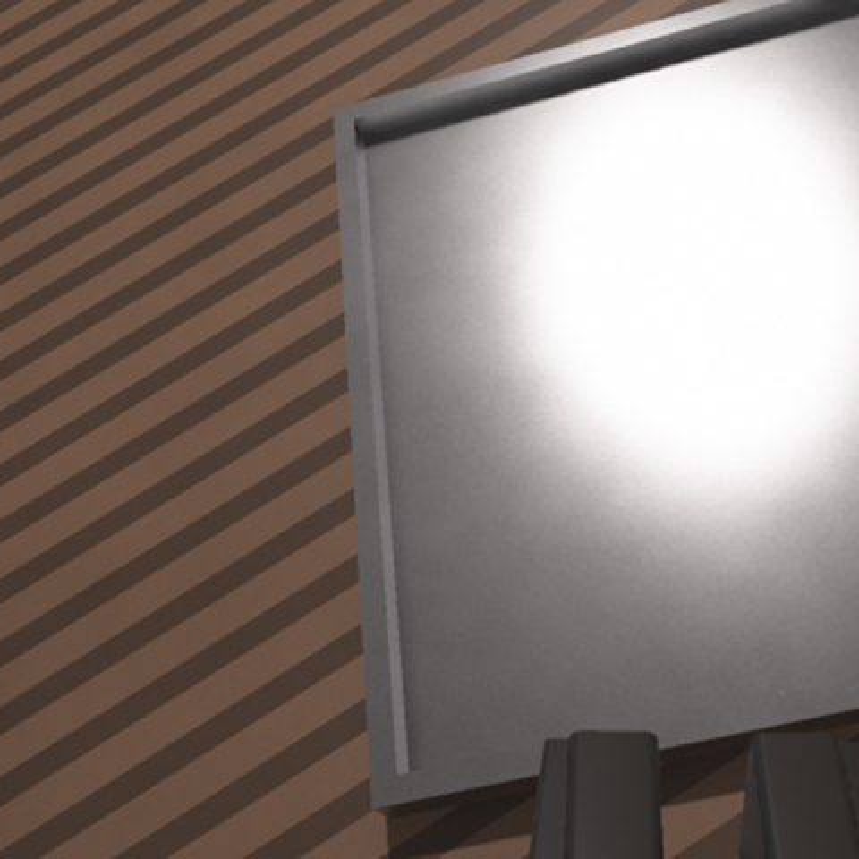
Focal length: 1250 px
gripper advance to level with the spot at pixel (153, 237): 0.238 m
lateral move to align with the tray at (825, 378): Right: 0.040 m
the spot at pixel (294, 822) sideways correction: Left: 0.073 m
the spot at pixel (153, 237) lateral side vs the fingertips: Left
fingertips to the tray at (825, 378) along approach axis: 0.159 m
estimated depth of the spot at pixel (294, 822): 0.258 m
